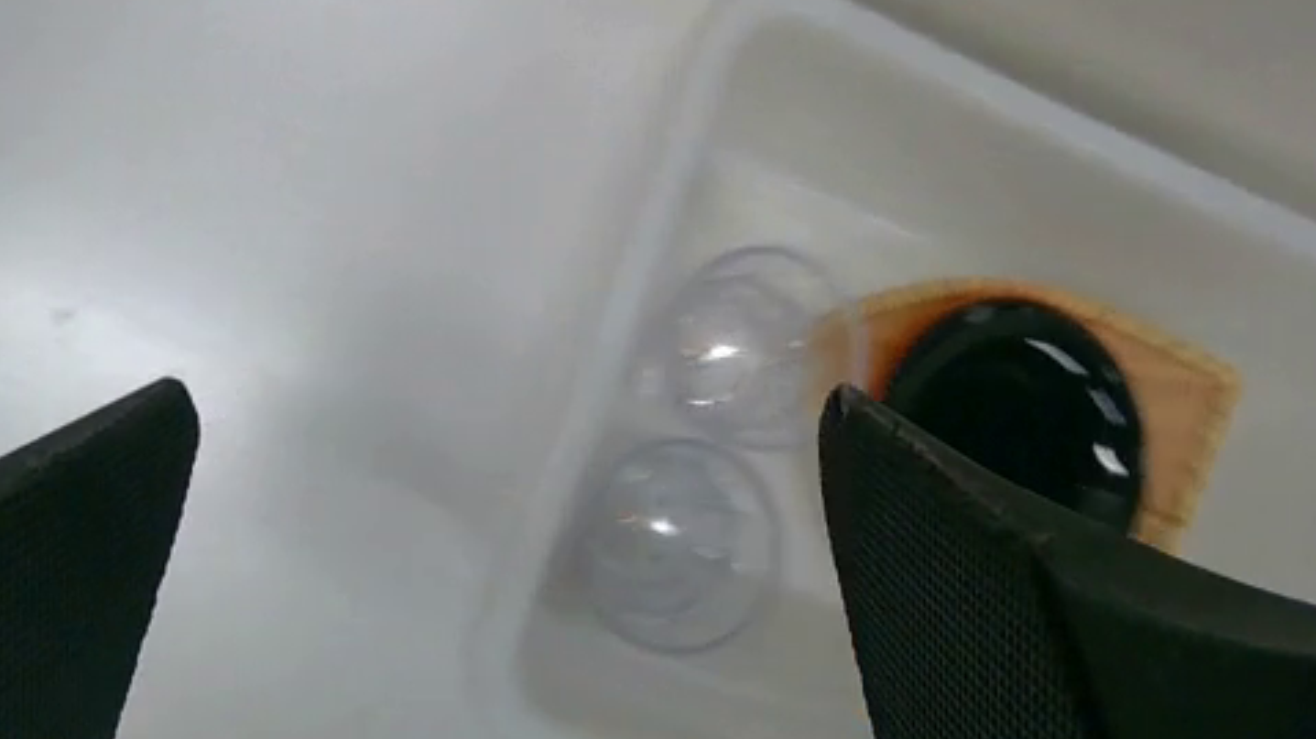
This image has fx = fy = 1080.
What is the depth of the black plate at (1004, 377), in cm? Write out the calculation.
Real size ~ 12.3 cm
Edges: (920, 338), (1141, 449)
Apparent size = sqrt((1141 - 920)**2 + (449 - 338)**2) = 247 px
Depth = focal length * real size / apparent size = 1080 * 12.3 / 247 = 53.8 cm
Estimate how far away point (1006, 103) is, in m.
0.434
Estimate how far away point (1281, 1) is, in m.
0.421
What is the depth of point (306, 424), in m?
0.484
